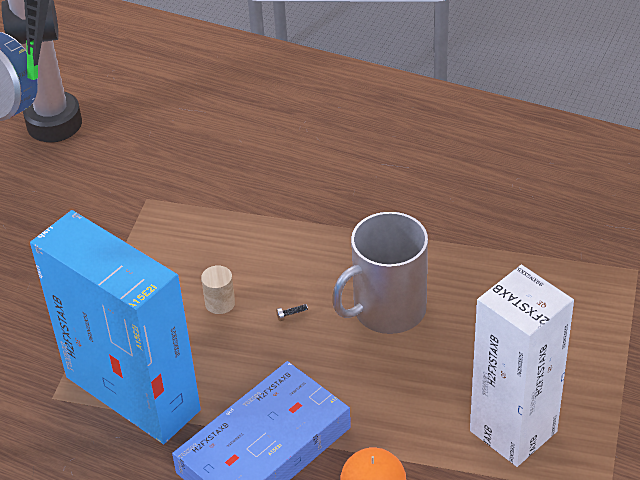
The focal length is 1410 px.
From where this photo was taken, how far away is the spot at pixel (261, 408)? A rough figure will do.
Roughly 1.5 metres from the viewpoint.
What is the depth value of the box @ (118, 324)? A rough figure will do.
Roughly 1.4 metres from the viewpoint.
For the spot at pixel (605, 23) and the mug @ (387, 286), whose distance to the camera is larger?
The spot at pixel (605, 23) sits farther back.
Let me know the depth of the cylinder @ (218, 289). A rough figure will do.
Around 1.6 metres.
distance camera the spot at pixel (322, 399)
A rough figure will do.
I'd estimate 1.5 metres.
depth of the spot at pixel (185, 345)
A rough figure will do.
Its depth is about 1.5 metres.
